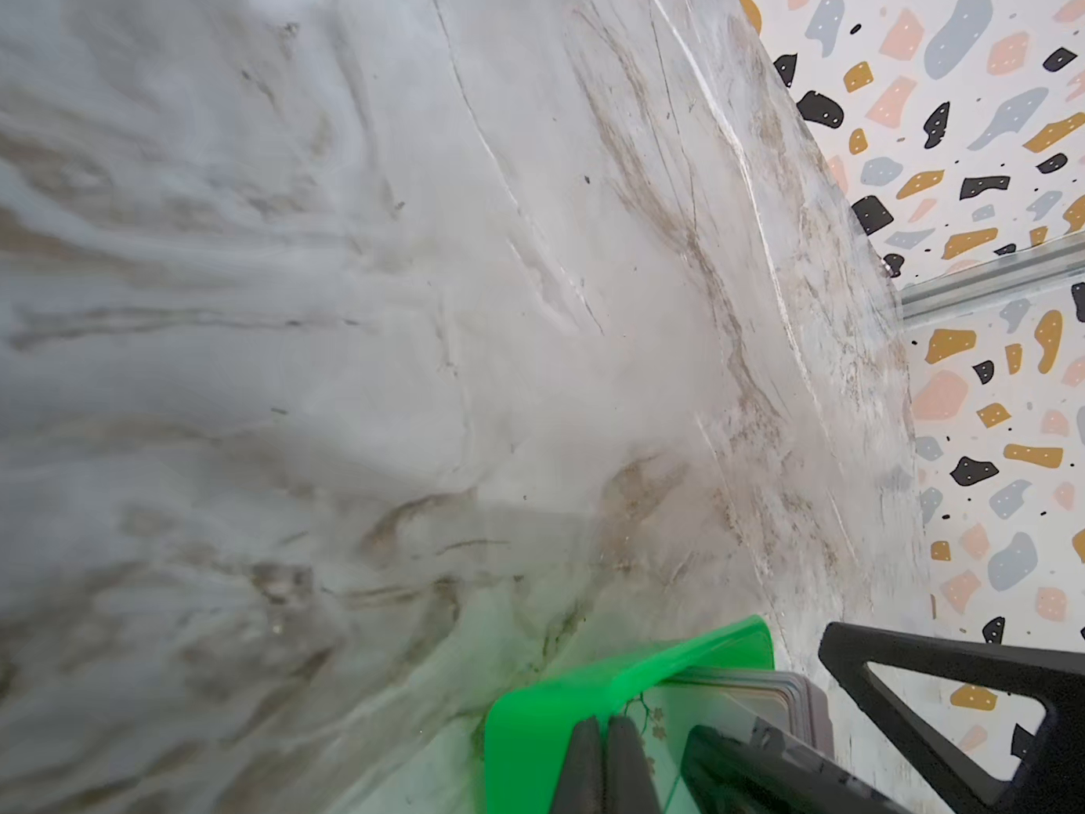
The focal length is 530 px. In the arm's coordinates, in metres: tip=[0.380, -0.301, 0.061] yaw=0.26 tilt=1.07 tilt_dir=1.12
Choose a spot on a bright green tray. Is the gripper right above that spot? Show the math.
Bright green tray: at (535, 715)
Spot straight below the gripper: (521, 729)
Offset right in the picture ~ 0.003 m
Offset up in the picture ~ 0.002 m
Picture right, in the arm's axes = (cos(yaw), sin(yaw)) = (cos(0.26), sin(0.26)) = (0.966, 0.257)
Picture up, in the arm's axes = (-sin(yaw), cos(yaw)) = (-0.257, 0.966)
Move = offset right * picture right + offset up * picture up = 0.003 * (0.966, 0.257) + 0.002 * (-0.257, 0.966) = (0.002, 0.003) m
New position = tip + move = (0.380, -0.301) + (0.002, 0.003) = (0.382, -0.298) m
Distance to move = sqrt(0.002**2 + 0.003**2) = 0.004 m
Lined up (within 0.02 m)? 0.004 < 0.02, so yes
